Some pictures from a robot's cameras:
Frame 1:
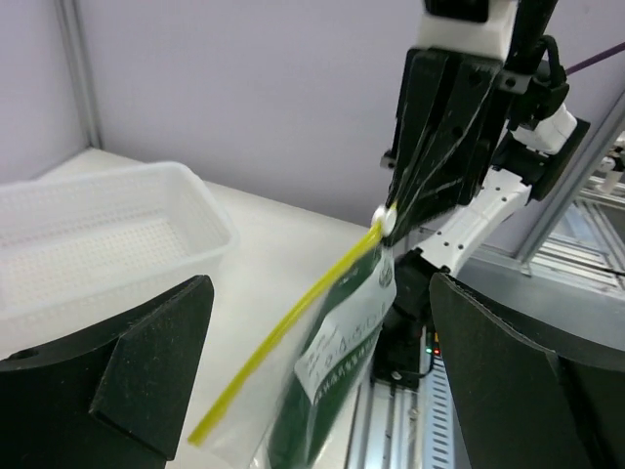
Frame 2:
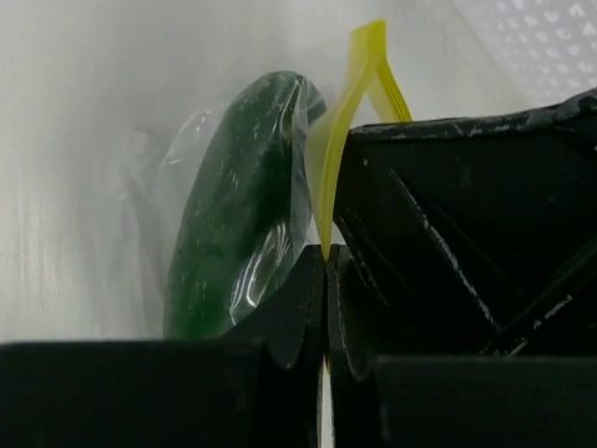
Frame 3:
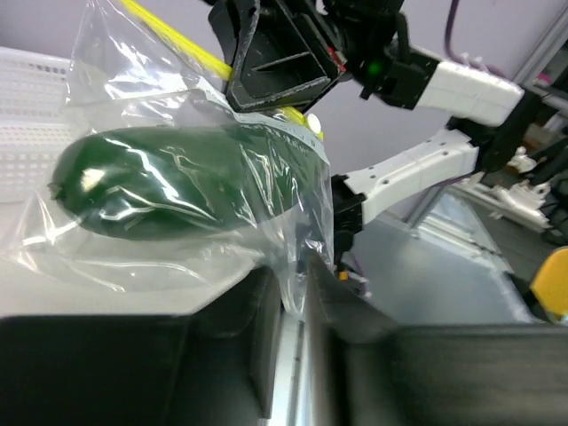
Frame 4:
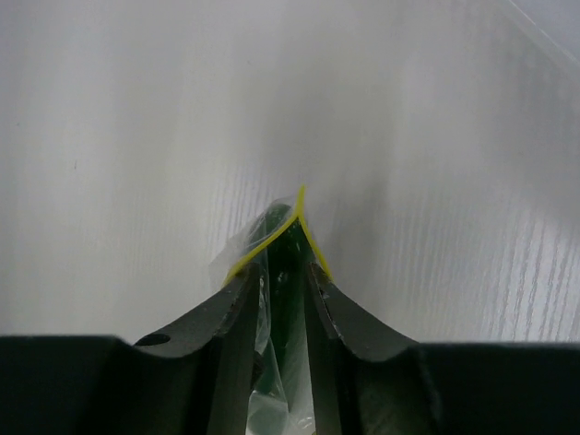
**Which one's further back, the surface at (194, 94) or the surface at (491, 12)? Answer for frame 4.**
The surface at (194, 94)

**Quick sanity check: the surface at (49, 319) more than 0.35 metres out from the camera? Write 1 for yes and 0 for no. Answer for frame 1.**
1

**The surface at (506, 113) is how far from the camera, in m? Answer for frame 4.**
Approx. 0.188 metres

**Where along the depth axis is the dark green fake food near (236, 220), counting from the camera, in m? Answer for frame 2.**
Approx. 0.158 metres

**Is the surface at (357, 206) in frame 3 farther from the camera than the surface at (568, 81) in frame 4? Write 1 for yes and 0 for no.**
1

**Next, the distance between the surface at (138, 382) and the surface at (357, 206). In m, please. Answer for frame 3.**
Approx. 0.437 metres

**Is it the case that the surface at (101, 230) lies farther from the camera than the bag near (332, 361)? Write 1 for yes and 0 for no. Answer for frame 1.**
1

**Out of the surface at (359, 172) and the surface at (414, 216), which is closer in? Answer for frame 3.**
The surface at (359, 172)

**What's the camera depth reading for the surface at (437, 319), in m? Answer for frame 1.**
Approx. 0.142 metres

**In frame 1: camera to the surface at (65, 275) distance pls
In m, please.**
Approx. 0.579 metres

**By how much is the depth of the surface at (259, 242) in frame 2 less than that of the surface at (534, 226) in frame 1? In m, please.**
0.620 metres

